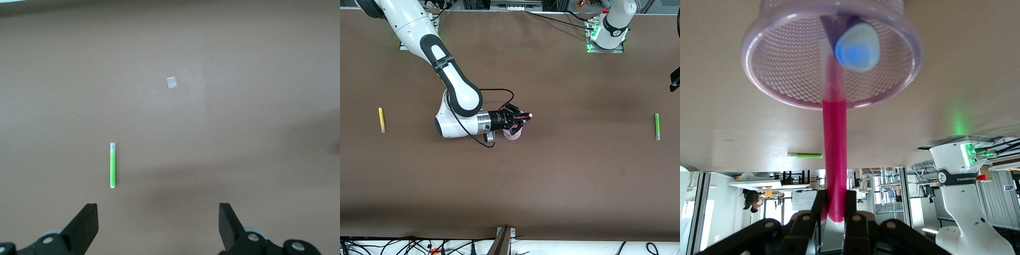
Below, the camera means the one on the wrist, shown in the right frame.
Say how far the magenta pen at pixel column 835, row 154 is from the holder at pixel column 787, row 74. 5.8 cm.
Camera-to-holder at pixel column 787, row 74 range? 12.6 cm.
At what distance from the camera does the magenta pen at pixel column 835, row 154 appear? 13.1 cm.
Compared with the purple pen at pixel column 839, row 25, is point column 1011, row 127 closer to the camera? No.
How big is the depth gap between point column 735, row 87 and point column 850, row 232? 19.0 cm.
How far would I have to move to get from point column 735, row 87 to the purple pen at pixel column 839, row 25 in a straight line? 26.2 cm.
